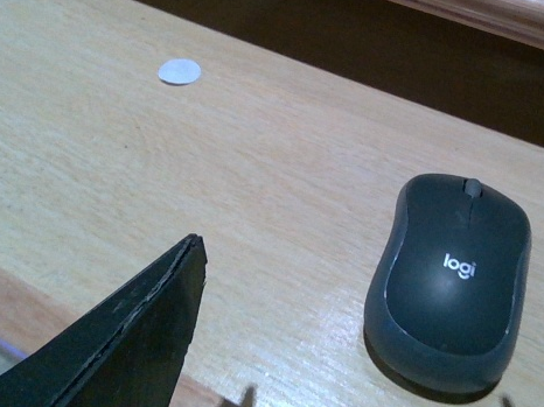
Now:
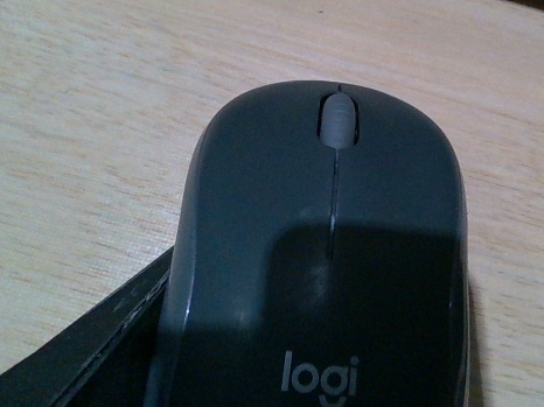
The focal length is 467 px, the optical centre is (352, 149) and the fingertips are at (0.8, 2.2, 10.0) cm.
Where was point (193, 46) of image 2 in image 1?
[389, 156]
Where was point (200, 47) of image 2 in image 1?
[392, 157]
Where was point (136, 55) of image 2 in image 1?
[360, 156]
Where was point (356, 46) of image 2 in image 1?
[475, 168]
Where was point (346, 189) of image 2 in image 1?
[476, 209]
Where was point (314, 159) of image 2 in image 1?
[461, 197]
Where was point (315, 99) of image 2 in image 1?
[460, 180]
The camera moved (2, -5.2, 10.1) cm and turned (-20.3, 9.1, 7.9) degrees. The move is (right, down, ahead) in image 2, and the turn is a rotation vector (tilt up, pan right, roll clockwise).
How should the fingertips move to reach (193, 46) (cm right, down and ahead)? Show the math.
Match in image 1: (389, 156)
Lens distortion: small
Corrected for the turn = (389, 156) rotated by (20.3, -9.1, -7.9) degrees = (303, -16)
Parallax in x = 303 - 193 = 110 px
Pixels from centre = 303 - 352 = -49 px
Depth = (focal length · move right - pixels from centre · move ahead) / parallax = (467 · 2 - (-49) · 10.1) / 110 = (934 - (-494.9)) / 110 = 1428.9 / 110 = 13.0 cm
Right of the camera = (x - centre x) · depth / focal length = (193 - 352) · 13.0 / 467 = -4.4 cm
Down from the camera = (y - centre y) · depth / focal length = (46 - 149) · 13.0 / 467 = -2.9 cm
From the fingertips = (right, down, depth) - fingertips = (-4.4, -2.9, 13.0) - (0.8, 2.2, 10.0) = (-5.2, -5.1, 3.0) cm
Between the fingers? no
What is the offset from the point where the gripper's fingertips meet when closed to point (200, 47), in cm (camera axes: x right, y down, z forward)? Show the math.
Match in image 1: (392, 157)
Lens distortion: small
Corrected for the turn = (392, 157) rotated by (20.3, -9.1, -7.9) degrees = (306, -15)
Parallax in x = 306 - 200 = 106 px
Pixels from centre = 306 - 352 = -46 px
Depth = (focal length · move right - pixels from centre · move ahead) / parallax = (467 · 2 - (-46) · 10.1) / 106 = (934 - (-464.6)) / 106 = 1398.6 / 106 = 13.2 cm
Right of the camera = (x - centre x) · depth / focal length = (200 - 352) · 13.2 / 467 = -4.3 cm
Down from the camera = (y - centre y) · depth / focal length = (47 - 149) · 13.2 / 467 = -2.9 cm
From the fingertips = (right, down, depth) - fingertips = (-4.3, -2.9, 13.2) - (0.8, 2.2, 10.0) = (-5.1, -5.1, 3.2) cm
Between the fingers? no
